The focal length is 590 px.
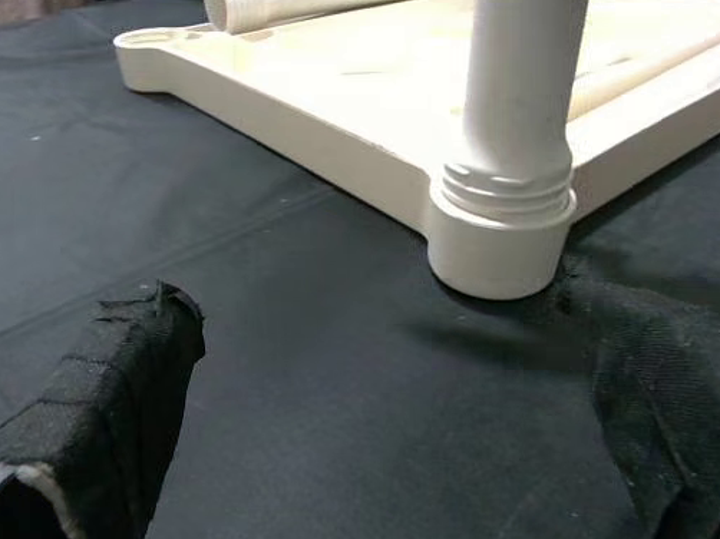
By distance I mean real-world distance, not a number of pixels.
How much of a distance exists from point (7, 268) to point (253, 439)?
0.140 metres

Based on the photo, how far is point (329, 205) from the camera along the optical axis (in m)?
0.269

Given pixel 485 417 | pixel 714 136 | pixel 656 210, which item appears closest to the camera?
pixel 485 417

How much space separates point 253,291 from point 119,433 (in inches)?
5.92

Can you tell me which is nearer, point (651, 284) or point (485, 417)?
point (485, 417)

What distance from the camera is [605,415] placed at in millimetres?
89

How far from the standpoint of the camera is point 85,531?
0.209 ft

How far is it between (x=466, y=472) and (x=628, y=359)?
0.086 metres

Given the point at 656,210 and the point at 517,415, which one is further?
the point at 656,210

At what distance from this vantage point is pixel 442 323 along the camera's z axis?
0.204m

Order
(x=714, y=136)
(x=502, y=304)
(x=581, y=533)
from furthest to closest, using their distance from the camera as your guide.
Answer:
1. (x=714, y=136)
2. (x=502, y=304)
3. (x=581, y=533)

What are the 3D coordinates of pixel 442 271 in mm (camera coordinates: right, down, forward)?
(29, 1, 215)

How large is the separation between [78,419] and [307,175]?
239 mm

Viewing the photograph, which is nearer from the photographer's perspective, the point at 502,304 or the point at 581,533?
the point at 581,533

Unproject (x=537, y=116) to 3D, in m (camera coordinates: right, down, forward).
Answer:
(0.050, -0.044, 0.168)

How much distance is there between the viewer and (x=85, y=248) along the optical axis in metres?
0.243

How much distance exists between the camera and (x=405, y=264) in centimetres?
23.1

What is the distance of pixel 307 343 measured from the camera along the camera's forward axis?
19.6 cm

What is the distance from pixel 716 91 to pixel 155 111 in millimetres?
317

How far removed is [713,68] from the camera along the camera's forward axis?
317 millimetres

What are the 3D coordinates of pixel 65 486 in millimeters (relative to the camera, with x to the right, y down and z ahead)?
(-31, 23, 60)

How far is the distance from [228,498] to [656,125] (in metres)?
0.228

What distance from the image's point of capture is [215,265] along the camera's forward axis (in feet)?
0.762
